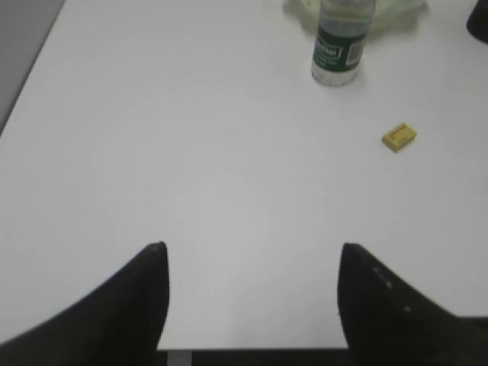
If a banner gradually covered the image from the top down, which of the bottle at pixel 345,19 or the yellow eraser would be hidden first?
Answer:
the bottle
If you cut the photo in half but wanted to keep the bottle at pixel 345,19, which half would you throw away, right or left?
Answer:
left
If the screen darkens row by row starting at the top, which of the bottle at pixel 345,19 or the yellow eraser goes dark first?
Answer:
the bottle
